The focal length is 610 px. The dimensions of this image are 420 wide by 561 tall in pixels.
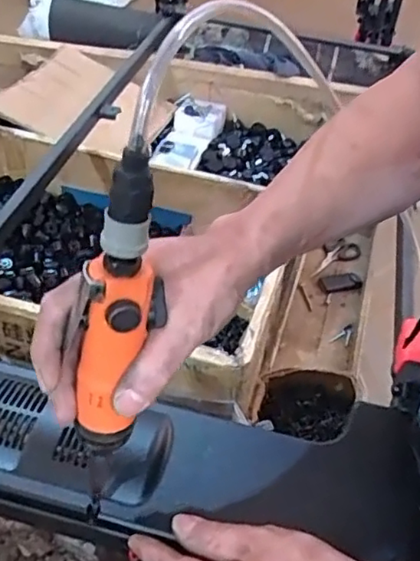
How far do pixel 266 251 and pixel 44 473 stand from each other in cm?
24.5

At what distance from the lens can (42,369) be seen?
14.02 inches

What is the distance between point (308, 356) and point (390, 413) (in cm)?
38.3

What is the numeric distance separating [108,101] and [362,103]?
1.839ft

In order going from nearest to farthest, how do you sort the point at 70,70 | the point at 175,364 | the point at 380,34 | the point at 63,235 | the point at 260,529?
1. the point at 175,364
2. the point at 260,529
3. the point at 63,235
4. the point at 70,70
5. the point at 380,34

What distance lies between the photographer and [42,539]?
484 mm

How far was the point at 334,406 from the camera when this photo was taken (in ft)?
2.60

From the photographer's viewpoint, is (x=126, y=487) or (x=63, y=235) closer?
(x=126, y=487)

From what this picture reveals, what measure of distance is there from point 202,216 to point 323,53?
1.679 ft

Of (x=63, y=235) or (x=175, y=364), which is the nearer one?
(x=175, y=364)

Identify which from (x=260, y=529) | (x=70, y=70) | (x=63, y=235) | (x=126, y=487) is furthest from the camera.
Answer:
(x=70, y=70)

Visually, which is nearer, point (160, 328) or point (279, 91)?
point (160, 328)

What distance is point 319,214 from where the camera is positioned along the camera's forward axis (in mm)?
432

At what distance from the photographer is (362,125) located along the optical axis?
0.46 meters

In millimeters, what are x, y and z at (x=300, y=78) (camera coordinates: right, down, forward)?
(173, -384, 1152)

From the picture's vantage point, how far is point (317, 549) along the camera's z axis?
0.41 m

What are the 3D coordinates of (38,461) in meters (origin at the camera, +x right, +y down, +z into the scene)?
(-0.133, 0.140, 0.481)

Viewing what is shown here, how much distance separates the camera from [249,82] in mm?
1155

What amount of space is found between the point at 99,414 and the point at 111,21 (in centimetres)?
109.4

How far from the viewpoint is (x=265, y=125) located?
118.8 centimetres

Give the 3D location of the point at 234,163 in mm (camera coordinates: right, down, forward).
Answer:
(45, -211, 1091)

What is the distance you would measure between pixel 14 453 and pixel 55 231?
519 mm

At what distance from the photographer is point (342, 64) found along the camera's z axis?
1192mm
